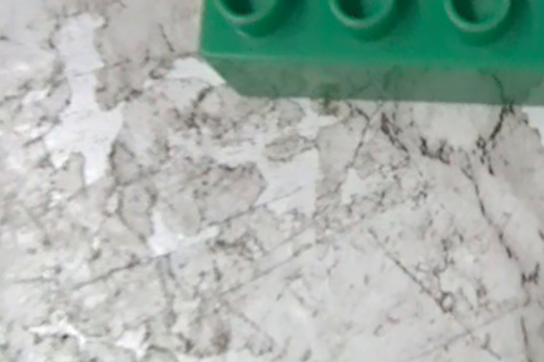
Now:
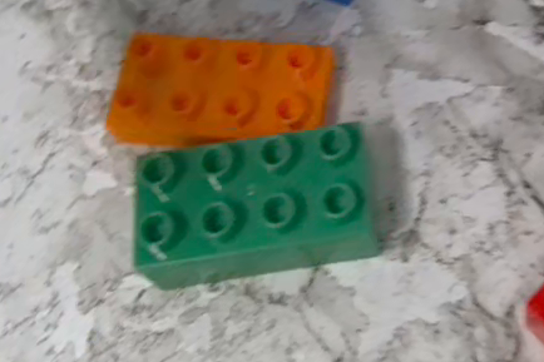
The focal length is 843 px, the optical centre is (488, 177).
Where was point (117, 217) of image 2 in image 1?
out of view
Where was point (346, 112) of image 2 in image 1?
out of view
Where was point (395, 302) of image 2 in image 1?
out of view
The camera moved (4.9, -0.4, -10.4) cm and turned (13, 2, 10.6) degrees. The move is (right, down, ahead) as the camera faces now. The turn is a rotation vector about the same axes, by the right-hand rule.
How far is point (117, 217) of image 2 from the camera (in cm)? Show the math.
In image 1: out of view, so can't triangulate
Depth ≈ 25.0 cm
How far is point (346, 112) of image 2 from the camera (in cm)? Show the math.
In image 1: out of view, so can't triangulate
Depth ≈ 26.2 cm
